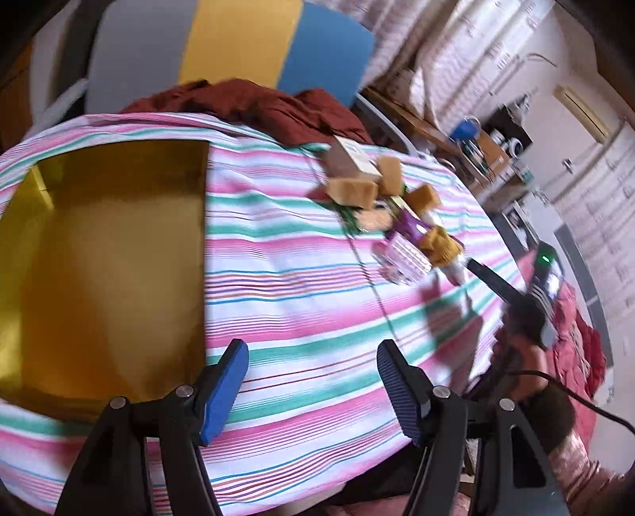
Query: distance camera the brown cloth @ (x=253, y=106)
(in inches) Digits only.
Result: 12.9
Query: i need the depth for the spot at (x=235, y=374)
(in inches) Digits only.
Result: 3.7
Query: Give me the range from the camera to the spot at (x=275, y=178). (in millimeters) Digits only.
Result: 315
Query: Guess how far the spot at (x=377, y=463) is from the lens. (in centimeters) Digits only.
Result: 18.5
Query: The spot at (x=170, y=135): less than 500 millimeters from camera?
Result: Yes.
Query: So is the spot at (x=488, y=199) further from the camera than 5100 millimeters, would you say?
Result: No.
